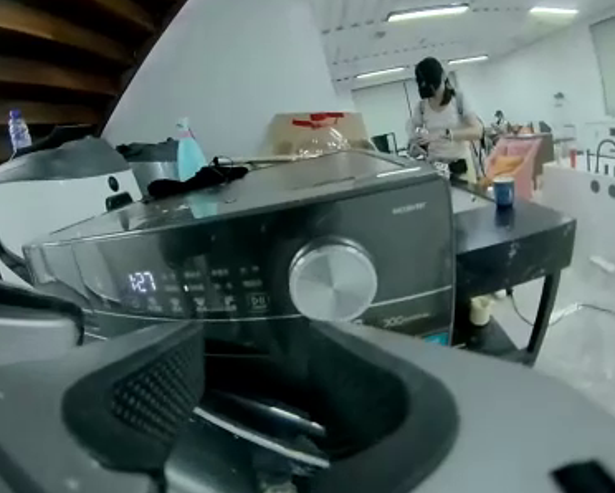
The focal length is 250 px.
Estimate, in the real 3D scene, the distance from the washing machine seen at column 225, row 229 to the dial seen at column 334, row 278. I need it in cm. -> 9.2 centimetres
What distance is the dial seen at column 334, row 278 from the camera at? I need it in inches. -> 7.3 inches
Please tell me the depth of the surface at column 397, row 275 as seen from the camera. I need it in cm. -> 20.4 centimetres
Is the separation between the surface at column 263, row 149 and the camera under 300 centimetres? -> yep
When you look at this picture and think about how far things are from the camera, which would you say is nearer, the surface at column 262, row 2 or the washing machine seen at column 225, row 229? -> the washing machine seen at column 225, row 229
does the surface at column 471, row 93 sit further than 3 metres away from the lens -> yep
